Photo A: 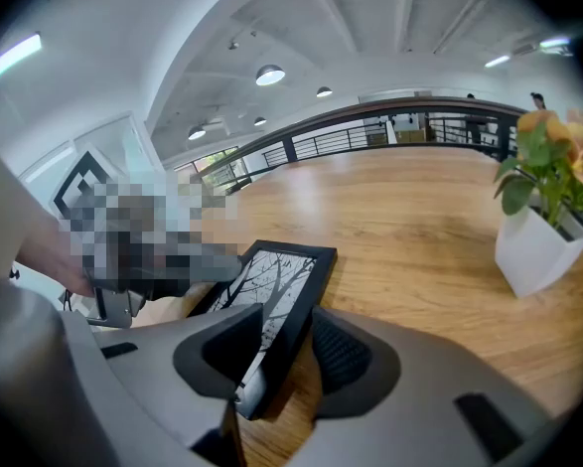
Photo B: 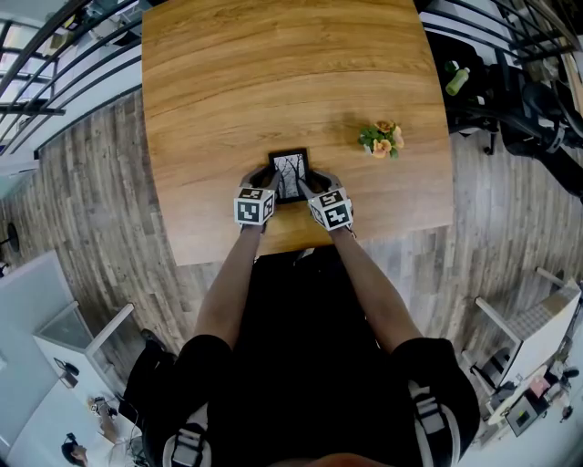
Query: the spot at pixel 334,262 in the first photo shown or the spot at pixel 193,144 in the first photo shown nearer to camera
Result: The spot at pixel 334,262 in the first photo shown.
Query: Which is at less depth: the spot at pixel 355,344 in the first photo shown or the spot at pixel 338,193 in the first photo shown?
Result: The spot at pixel 355,344 in the first photo shown.
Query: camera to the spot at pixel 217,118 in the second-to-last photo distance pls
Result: 369.0 centimetres.
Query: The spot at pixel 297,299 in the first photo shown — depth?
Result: 11.9 centimetres.
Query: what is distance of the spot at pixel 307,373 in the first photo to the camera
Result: 7.8 centimetres.
